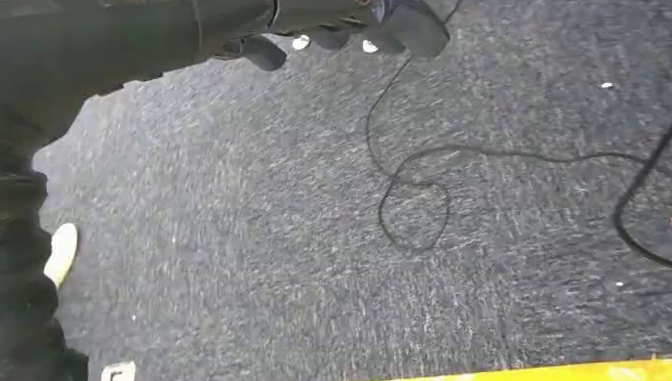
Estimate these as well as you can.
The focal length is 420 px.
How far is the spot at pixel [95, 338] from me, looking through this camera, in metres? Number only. 1.074
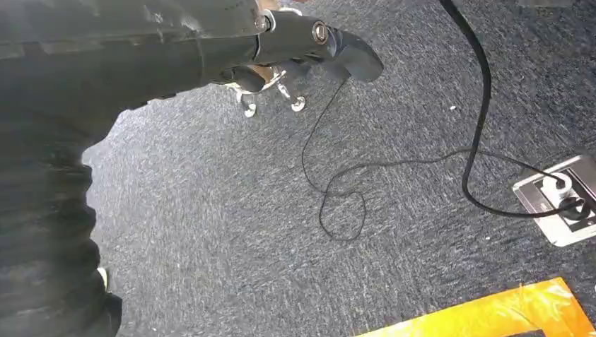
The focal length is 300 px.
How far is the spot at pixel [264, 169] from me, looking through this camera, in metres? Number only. 0.890
